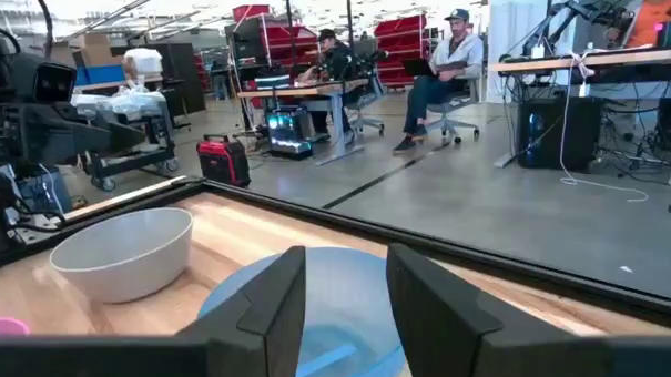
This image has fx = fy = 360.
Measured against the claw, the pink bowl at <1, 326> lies left.
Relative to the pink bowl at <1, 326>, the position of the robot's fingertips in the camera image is higher.
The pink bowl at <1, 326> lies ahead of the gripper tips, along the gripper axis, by 17.9 cm.
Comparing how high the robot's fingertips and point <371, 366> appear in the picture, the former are higher.
